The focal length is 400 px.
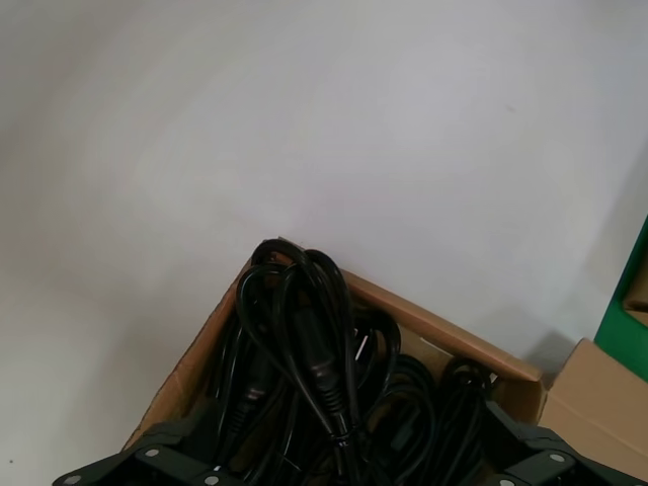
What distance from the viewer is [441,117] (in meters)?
0.31

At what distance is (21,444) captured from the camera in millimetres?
232

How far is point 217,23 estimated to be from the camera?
0.29 meters

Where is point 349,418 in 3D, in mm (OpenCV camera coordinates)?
(12, 85, 194)

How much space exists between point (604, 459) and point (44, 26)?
47.8 centimetres

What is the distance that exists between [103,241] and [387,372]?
0.20 m

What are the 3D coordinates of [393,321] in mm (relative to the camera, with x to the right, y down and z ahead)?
(45, 51, 265)

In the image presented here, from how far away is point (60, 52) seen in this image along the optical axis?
27.0 cm

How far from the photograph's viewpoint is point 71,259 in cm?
25.1

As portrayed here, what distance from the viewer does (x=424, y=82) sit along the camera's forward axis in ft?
1.03

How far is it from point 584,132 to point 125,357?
15.59 inches

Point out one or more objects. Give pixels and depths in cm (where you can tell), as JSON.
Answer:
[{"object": "box wall", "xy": [435, 326], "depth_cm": 24.8}, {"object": "cables", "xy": [304, 324]}]

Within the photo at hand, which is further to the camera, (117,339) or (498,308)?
(498,308)

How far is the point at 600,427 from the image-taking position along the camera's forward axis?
262mm

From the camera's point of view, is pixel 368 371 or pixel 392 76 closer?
pixel 368 371

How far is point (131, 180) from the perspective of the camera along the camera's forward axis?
26.5cm

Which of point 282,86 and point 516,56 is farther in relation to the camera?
point 516,56

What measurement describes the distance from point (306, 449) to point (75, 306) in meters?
0.17
